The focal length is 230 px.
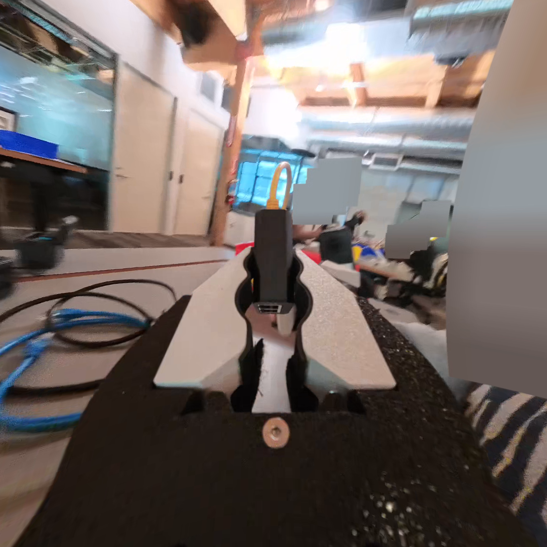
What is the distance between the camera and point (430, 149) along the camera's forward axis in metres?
4.507

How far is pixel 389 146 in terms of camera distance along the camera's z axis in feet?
15.766

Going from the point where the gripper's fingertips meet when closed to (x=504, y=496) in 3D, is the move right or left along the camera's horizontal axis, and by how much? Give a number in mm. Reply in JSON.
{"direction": "right", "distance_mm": 171}

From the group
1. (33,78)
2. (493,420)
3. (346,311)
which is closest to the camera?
(346,311)

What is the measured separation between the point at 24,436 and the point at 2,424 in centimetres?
1.9

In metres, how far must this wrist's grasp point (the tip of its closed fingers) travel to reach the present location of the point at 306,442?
0.116

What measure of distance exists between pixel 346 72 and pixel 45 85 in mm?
3970

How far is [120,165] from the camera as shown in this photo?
3.538m

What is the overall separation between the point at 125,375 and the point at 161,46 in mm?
5142

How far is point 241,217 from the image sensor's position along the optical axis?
483.9cm

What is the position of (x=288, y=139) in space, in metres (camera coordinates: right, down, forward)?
(0.330, -2.910, 4.972)

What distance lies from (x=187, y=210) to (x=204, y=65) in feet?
8.015

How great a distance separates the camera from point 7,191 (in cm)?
272.6

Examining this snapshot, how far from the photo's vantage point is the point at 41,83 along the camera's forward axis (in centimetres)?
263.5

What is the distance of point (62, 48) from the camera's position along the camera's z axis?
269.0cm

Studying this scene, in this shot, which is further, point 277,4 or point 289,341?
point 277,4

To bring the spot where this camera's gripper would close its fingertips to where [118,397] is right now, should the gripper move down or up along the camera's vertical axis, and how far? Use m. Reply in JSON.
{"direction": "down", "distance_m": 0.048}

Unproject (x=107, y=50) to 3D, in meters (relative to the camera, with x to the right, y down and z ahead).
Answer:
(-2.180, -2.930, 3.020)

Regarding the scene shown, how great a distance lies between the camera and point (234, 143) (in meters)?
3.625

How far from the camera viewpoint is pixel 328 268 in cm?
17.7

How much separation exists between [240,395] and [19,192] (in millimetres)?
4165

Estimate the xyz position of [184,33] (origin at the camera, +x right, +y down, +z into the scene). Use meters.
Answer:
(-1.351, -3.638, 3.483)

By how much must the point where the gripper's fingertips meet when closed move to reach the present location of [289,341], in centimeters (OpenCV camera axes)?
(2.5, 12.1, 20.8)

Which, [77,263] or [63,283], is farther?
[77,263]

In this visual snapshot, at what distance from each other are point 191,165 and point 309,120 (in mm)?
2608

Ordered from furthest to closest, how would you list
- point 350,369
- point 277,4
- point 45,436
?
point 277,4, point 45,436, point 350,369

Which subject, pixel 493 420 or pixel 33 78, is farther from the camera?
pixel 33 78
